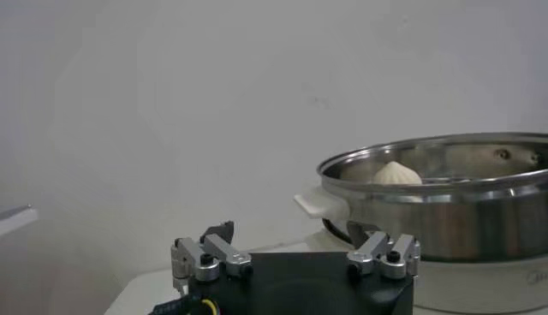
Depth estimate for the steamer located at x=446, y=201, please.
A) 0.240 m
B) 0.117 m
A)
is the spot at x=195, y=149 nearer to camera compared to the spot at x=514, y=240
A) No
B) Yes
A)
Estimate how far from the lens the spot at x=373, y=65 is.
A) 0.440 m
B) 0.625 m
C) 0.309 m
B)
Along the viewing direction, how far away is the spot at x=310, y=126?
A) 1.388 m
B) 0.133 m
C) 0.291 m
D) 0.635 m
D)
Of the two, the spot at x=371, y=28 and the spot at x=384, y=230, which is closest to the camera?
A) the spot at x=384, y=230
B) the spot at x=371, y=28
A)
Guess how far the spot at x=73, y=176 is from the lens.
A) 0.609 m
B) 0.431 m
A)
